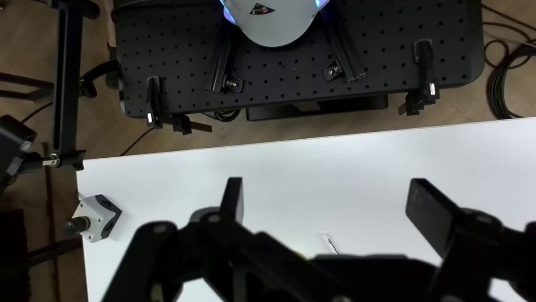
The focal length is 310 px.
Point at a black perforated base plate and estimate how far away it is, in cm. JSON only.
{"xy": [166, 35], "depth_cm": 62.3}
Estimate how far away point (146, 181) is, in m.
0.71
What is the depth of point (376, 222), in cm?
59.6
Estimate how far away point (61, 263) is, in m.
1.76
